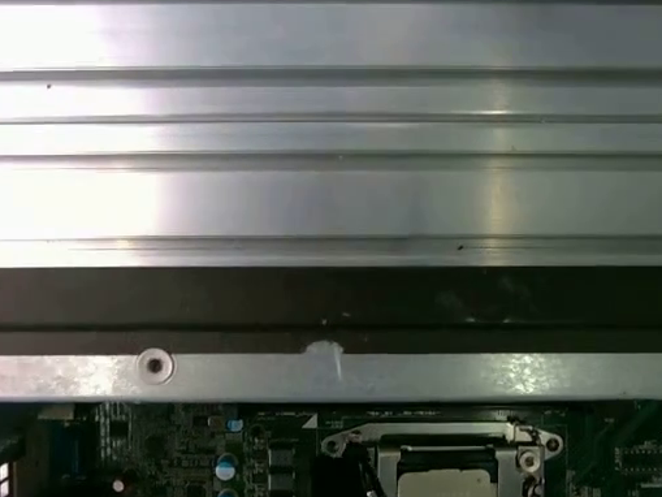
(1) From this vantage point, how far off is the cpu located at 446,487?
a) 33.5 cm b) 53.4 cm c) 21.1 cm
Solution: c
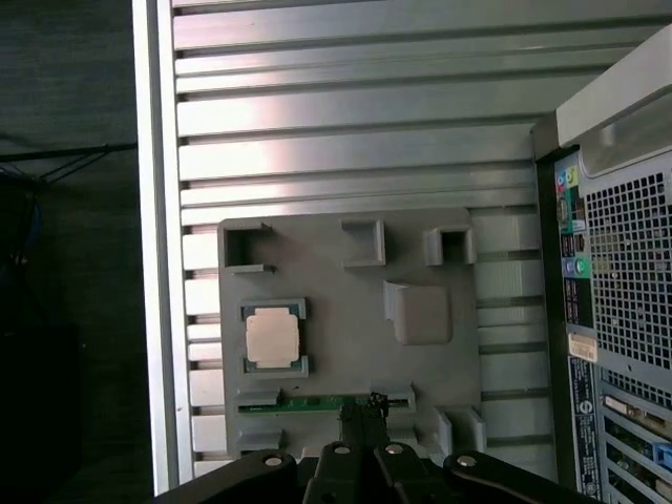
(2) From this vantage point, how far off is the narrow white label located at 582,348?
a) 31.7 cm b) 58.0 cm
Solution: a
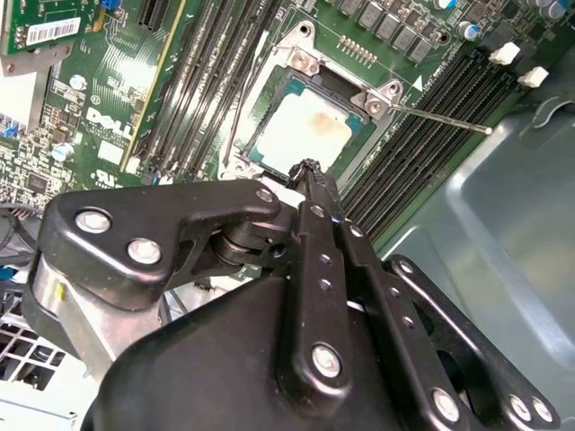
(3) From this vantage point, how far off is the surface at 247,210?
a) 10.6 cm b) 4.9 cm c) 22.7 cm d) 2.3 cm
Solution: a
